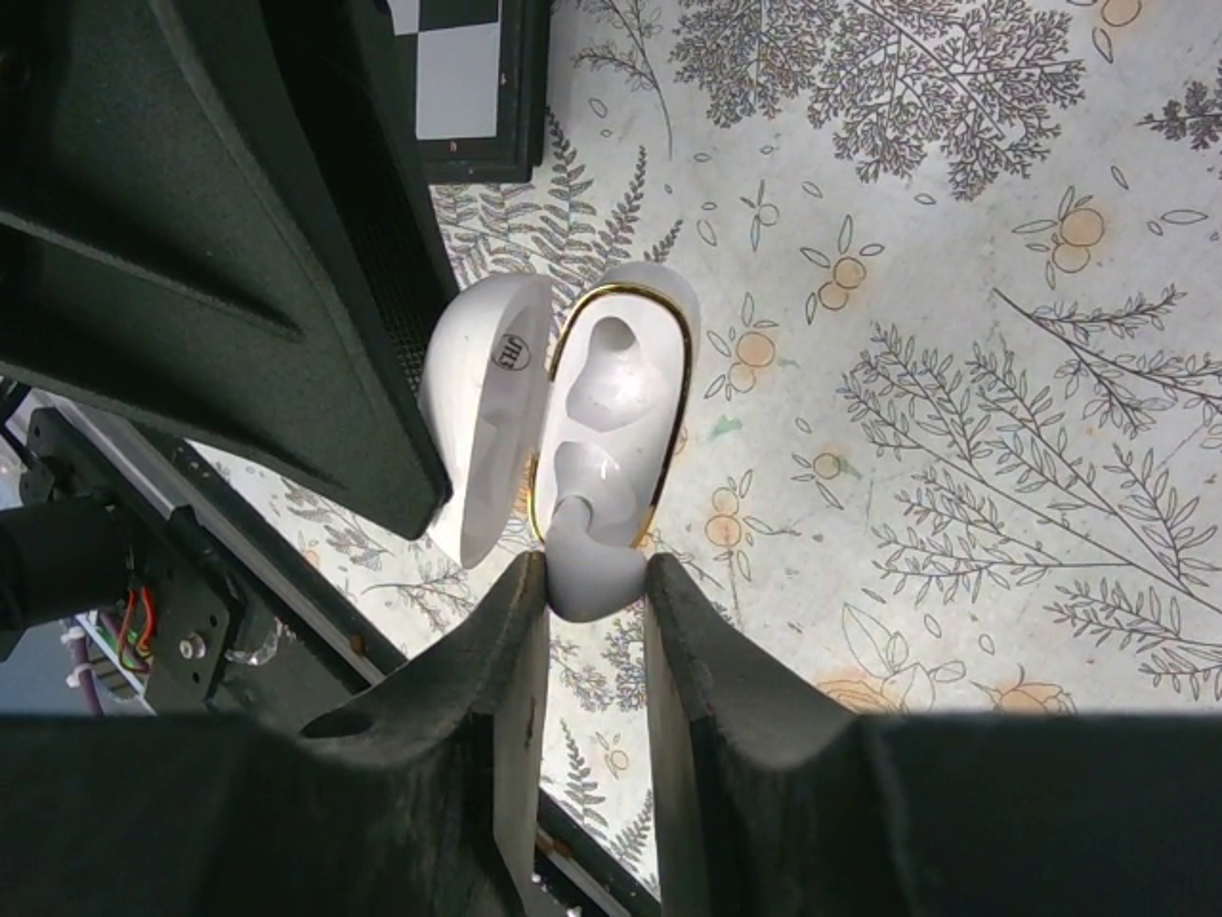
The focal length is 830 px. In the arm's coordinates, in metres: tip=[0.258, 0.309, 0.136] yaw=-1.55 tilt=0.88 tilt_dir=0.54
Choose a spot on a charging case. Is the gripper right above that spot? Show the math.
Charging case: pixel (573, 421)
Spot straight below the gripper: (816, 476)
Offset right in the image ≈ 0.002 m
Offset up in the image ≈ 0.027 m
Image right, in the arm's axes = (cos(yaw), sin(yaw)) = (cos(-1.55), sin(-1.55)) = (0.021, -1.000)
Image up, in the arm's axes = (-sin(yaw), cos(yaw)) = (1.000, 0.021)
Move = offset right × image right + offset up × image up = 0.002 × (0.021, -1.000) + 0.027 × (1.000, 0.021) = (0.027, -0.001) m
New position = tip + move = (0.258, 0.309) + (0.027, -0.001) = (0.285, 0.308) m
Distance to move = √(0.027² + (-0.001)²) = 0.027 m
Lined up (within 0.02 m)? 0.027 ≥ 0.02, so no
